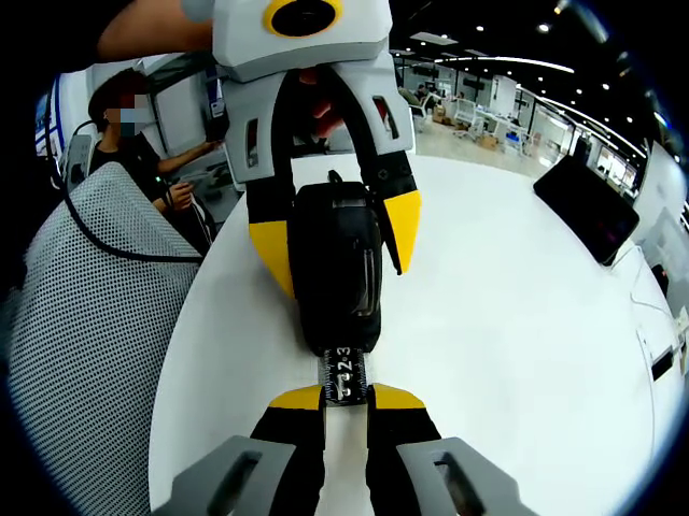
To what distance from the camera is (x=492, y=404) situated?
11.1 cm

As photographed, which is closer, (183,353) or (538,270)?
(183,353)

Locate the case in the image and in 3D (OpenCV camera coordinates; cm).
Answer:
(339, 263), at (-0.3, -0.4, 10.1)

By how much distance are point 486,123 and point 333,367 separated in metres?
3.983

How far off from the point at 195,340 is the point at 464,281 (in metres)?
0.233

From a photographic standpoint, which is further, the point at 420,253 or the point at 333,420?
the point at 420,253

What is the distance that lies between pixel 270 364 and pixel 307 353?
1.05 inches

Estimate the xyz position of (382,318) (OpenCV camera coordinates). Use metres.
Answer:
(0.026, 0.033, 0.162)

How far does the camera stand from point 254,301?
176mm

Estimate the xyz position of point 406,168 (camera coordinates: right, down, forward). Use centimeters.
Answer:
(3.1, -5.4, 10.6)

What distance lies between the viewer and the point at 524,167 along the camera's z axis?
2245 millimetres

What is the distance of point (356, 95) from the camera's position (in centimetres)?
8.8

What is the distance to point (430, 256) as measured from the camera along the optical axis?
0.666 ft

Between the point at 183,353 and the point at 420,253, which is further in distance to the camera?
the point at 420,253

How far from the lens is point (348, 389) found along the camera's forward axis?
115 mm

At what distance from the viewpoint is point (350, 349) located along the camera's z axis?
5.18 inches

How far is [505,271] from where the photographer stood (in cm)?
18.8

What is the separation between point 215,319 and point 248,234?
0.110m
